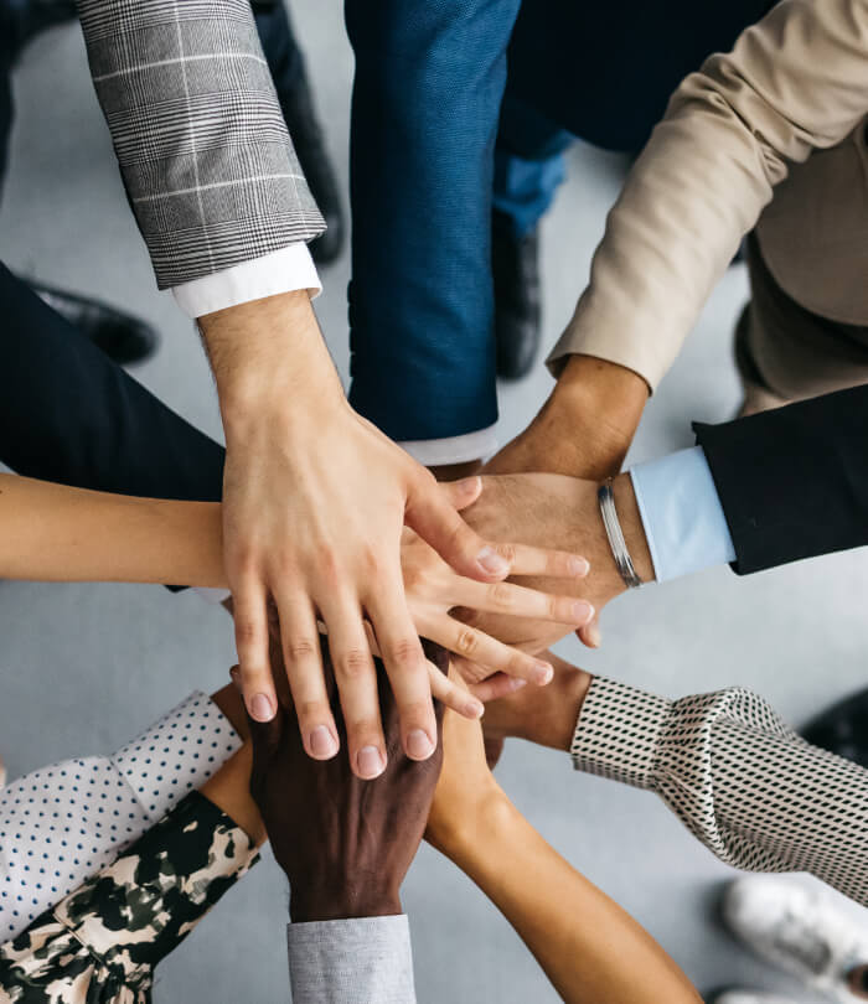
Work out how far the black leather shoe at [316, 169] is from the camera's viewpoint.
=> ~137.6cm.
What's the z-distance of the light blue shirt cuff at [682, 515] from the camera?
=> ~86.9cm.
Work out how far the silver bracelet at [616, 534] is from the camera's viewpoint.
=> ~88.0cm.
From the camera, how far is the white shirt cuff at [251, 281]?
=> ~80.3cm.
